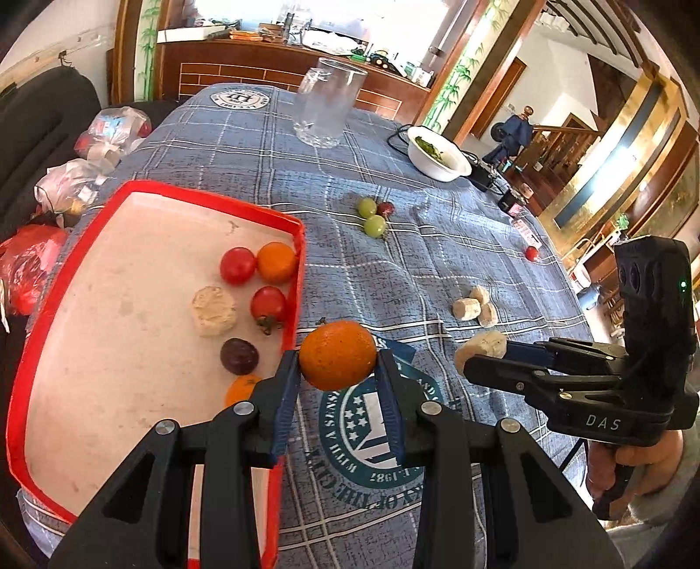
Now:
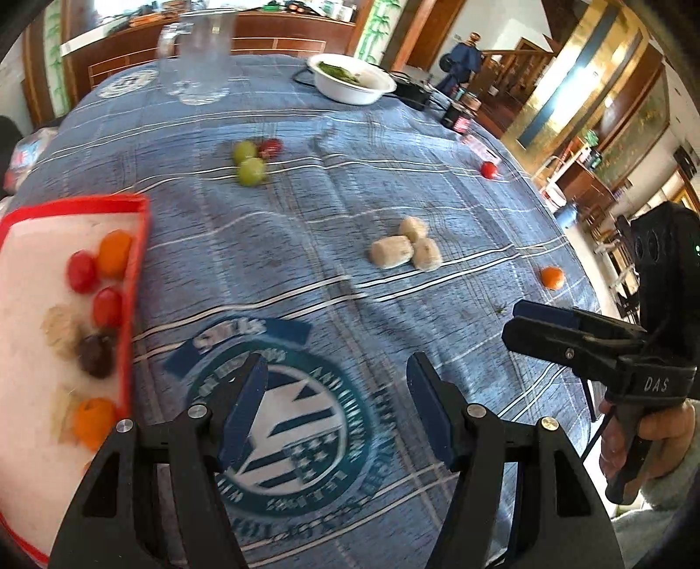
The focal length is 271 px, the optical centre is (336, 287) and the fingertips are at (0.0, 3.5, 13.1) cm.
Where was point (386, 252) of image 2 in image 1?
[465, 309]
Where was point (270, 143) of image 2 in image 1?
[387, 206]
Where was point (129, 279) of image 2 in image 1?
[296, 286]
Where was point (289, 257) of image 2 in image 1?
[407, 300]
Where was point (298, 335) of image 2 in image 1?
[407, 355]
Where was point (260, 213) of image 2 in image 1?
[387, 262]
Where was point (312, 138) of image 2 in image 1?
[412, 207]
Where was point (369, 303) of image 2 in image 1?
[452, 342]
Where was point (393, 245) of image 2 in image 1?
[469, 305]
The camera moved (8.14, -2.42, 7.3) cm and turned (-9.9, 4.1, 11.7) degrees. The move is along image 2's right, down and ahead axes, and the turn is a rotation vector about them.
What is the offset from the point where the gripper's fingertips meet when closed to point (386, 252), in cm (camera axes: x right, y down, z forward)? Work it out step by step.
In image 1: (465, 309)
Lens distortion: too large to triangulate
Estimated depth ≈ 20.9 cm
Right of the camera = (x - centre x) · depth / focal length = (386 - 336) · 20.9 / 271 = 3.9 cm
Down from the camera = (y - centre y) · depth / focal length = (252 - 287) · 20.9 / 271 = -2.7 cm
Offset = (right, down, depth) - fingertips = (3.9, -2.7, 20.9) - (0.0, 3.5, 13.1) = (3.9, -6.2, 7.8) cm
Between the fingers? no
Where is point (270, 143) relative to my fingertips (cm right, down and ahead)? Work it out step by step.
In image 1: (387, 206)
Lens distortion: too large to triangulate
Estimated depth ≈ 24.4 cm
Right of the camera ≈ -6.8 cm
Down from the camera ≈ -14.8 cm
Offset = (right, down, depth) - fingertips = (-6.8, -14.8, 24.4) - (0.0, 3.5, 13.1) = (-6.8, -18.3, 11.3) cm
Between the fingers? no
